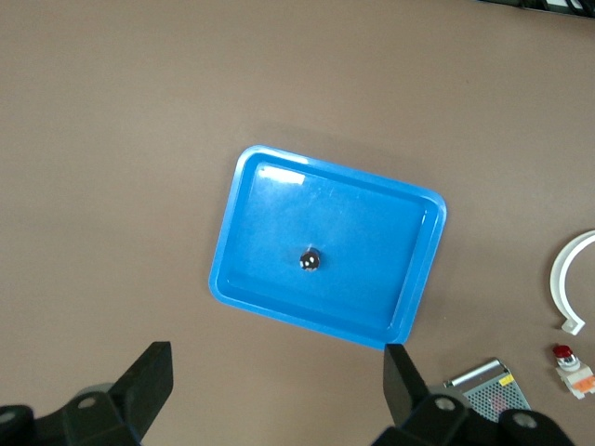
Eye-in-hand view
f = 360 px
What's the depth to the blue tray at x=373, y=227? No need to be exact. roughly 590 mm
Please check if the blue tray at x=373, y=227's width goes beyond 130 mm. yes
